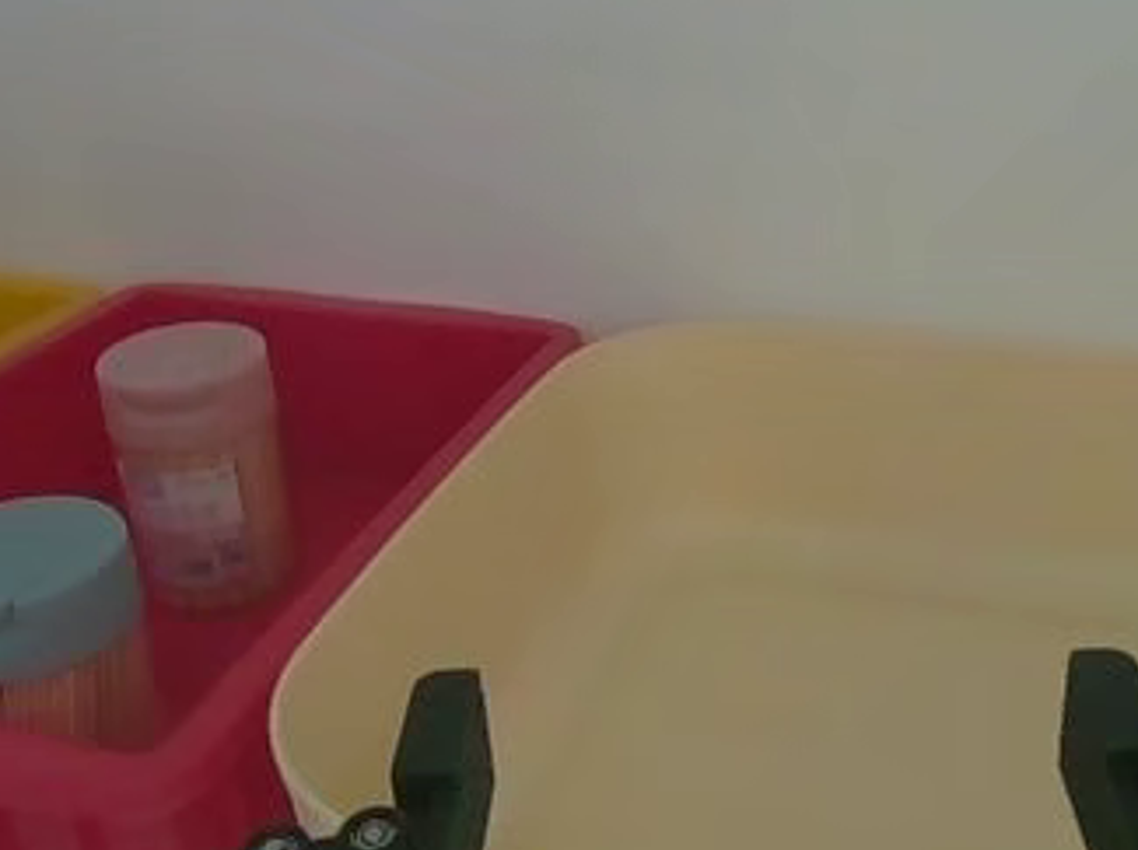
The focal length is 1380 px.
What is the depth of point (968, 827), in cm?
35.9
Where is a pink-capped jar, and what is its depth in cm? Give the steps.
Pixel: (190, 397)
Edges: (173, 328), (234, 604)
Span in the image = sqrt((234 - 173)**2 + (604 - 328)**2) = 283 px
Actual span ~ 8.8 cm
Distance from the camera = focal length * actual span / span in the image = 1380 * 8.8 / 283 = 42.9 cm
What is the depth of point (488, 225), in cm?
48.1
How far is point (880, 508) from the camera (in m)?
0.46
